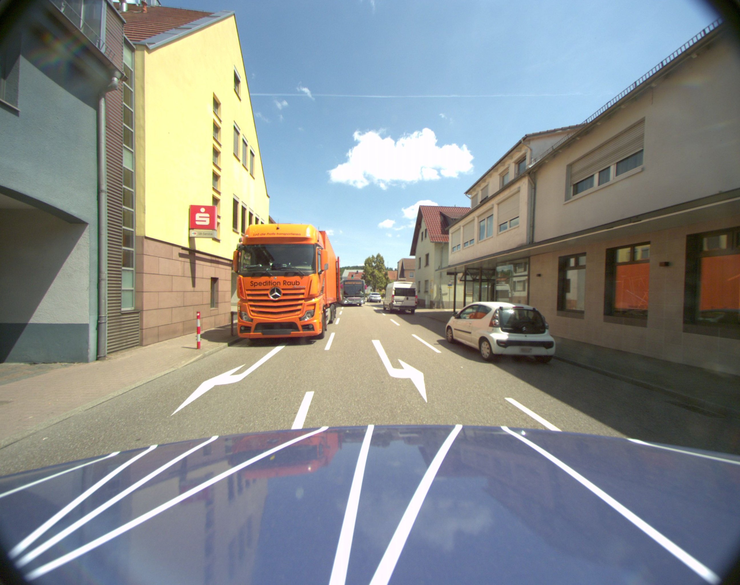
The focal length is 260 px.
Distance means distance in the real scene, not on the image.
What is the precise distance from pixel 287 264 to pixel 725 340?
11.3 m

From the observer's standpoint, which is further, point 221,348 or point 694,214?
point 221,348

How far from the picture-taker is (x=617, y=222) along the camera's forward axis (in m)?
7.32

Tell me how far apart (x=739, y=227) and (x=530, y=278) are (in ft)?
19.8

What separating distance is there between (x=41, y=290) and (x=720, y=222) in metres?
13.7

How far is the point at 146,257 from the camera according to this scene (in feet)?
23.2

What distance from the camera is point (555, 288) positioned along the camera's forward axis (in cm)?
966

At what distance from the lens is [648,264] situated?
6643 mm

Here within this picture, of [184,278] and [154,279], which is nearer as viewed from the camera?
[154,279]

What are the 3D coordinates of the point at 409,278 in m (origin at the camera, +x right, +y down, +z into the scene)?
(8.68, -3.90, 59.25)

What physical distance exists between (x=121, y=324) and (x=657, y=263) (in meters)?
13.2

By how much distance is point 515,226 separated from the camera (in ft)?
45.8

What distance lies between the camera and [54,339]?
211 inches

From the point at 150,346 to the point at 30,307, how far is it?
2416 millimetres

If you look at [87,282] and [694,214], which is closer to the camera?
[694,214]

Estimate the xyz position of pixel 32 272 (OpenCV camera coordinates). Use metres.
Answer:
(-6.91, -0.46, 5.30)

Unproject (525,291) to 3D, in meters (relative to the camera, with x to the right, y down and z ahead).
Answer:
(6.87, -0.18, 11.60)

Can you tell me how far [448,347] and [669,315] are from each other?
5187 millimetres

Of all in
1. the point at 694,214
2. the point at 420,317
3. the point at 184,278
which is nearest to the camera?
the point at 694,214

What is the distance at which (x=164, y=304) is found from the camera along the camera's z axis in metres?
7.79

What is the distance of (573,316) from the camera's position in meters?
8.90

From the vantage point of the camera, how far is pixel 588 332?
26.9ft

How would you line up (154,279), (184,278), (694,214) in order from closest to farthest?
(694,214) < (154,279) < (184,278)
